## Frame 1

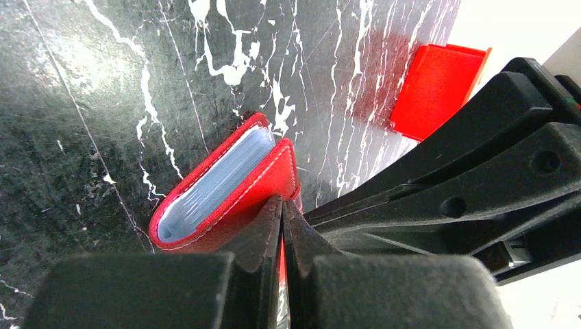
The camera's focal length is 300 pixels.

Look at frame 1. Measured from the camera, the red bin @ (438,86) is 14.4 inches away.
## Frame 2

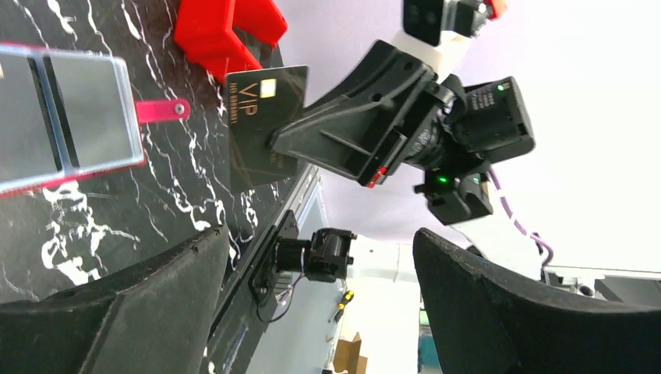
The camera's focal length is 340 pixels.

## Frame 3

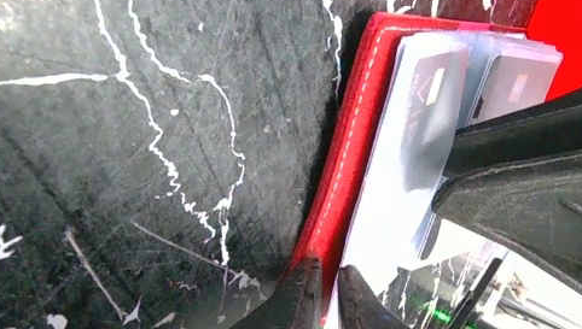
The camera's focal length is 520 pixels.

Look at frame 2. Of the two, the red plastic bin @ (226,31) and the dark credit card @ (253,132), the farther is the red plastic bin.
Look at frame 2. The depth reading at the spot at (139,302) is 3.0 inches.
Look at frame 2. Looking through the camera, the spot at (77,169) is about 10.5 inches away.
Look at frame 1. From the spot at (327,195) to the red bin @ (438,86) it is 8.2 inches.
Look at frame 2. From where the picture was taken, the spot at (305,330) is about 31.0 inches away.
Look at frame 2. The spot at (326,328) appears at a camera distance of 36.9 inches.
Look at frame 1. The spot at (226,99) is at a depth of 5.1 inches.
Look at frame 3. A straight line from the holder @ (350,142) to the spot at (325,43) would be 1.1 inches long.
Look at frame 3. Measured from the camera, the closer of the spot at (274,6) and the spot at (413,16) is the spot at (274,6).
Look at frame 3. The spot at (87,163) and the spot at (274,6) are 1.7 inches apart.
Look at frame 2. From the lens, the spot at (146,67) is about 13.8 inches away.
